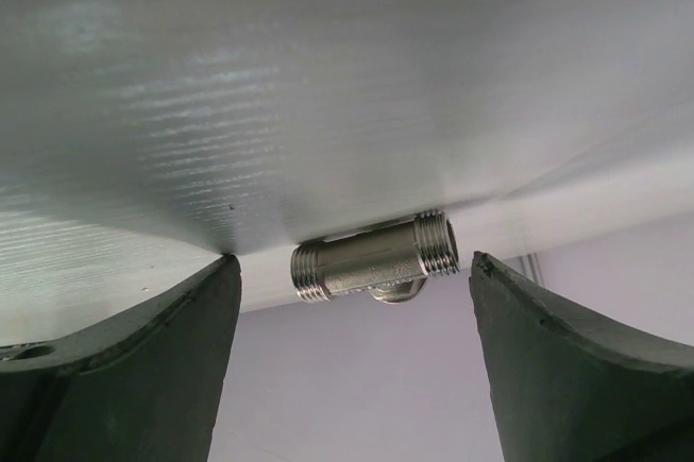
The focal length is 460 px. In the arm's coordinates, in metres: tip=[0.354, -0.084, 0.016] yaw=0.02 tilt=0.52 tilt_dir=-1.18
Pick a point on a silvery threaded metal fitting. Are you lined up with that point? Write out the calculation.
Silvery threaded metal fitting: at (384, 260)
Where the gripper would land: (350, 245)
Error right in the image ≈ 0.009 m
Error up in the image ≈ 0.013 m (measured parallel to the ground, though from here the point appears below the landing spot)
Image right, in the arm's axes = (cos(yaw), sin(yaw)) = (cos(0.02), sin(0.02)) = (1.000, 0.020)
Image up, in the arm's axes = (-sin(yaw), cos(yaw)) = (-0.020, 1.000)
Move = error right × image right + error up × image up = 0.009 × (1.000, 0.020) + 0.013 × (-0.020, 1.000) = (0.009, 0.013) m
Goal = tip + move = (0.354, -0.084) + (0.009, 0.013) = (0.363, -0.071) m
Length of the move = √(0.009² + 0.013²) = 0.016 m
Lined up (within 0.02 m)? 0.016 < 0.02, so yes
